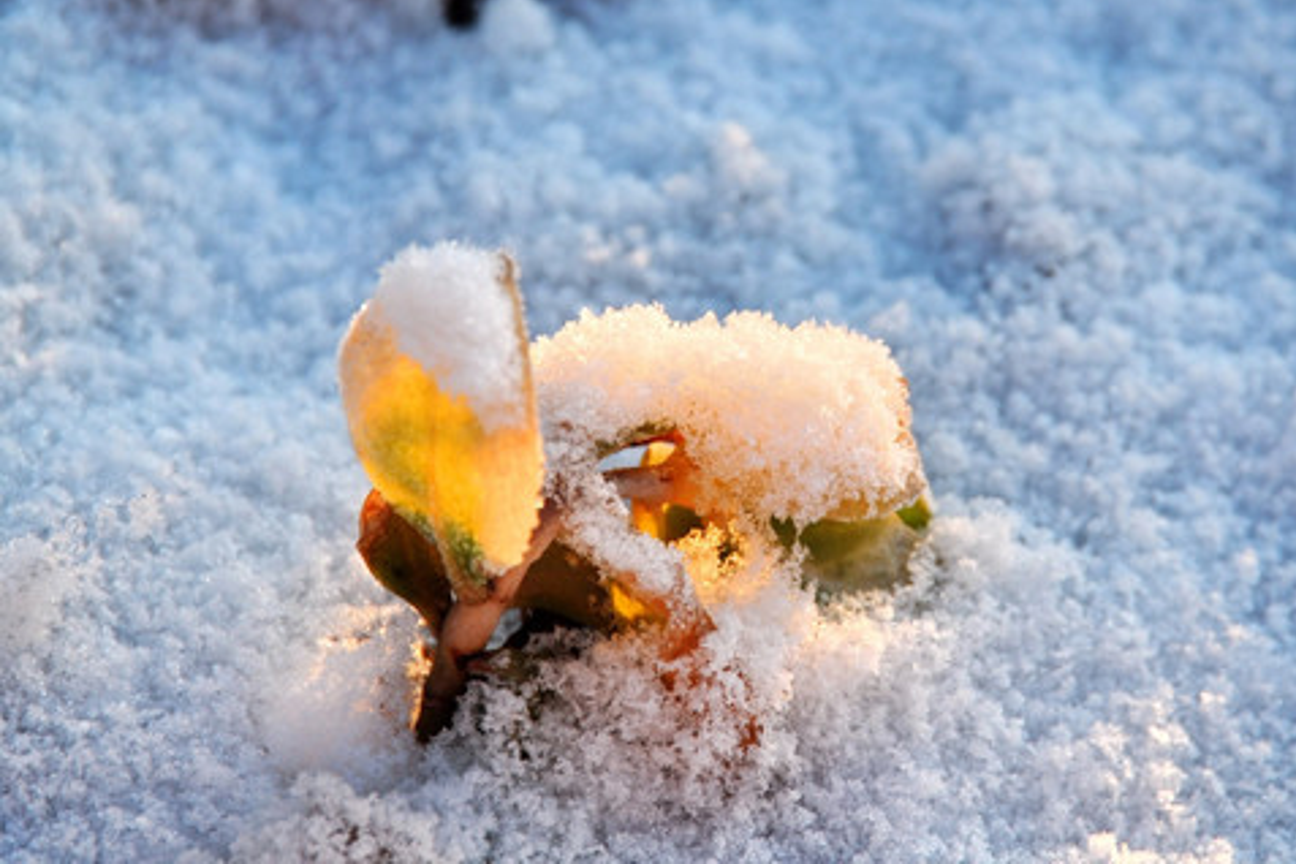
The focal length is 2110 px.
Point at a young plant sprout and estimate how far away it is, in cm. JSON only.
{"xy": [656, 430], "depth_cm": 22.0}
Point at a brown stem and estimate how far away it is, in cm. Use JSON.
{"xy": [474, 631], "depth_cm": 21.5}
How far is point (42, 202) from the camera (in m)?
0.268
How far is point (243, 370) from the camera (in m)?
0.266
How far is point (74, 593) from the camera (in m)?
0.230
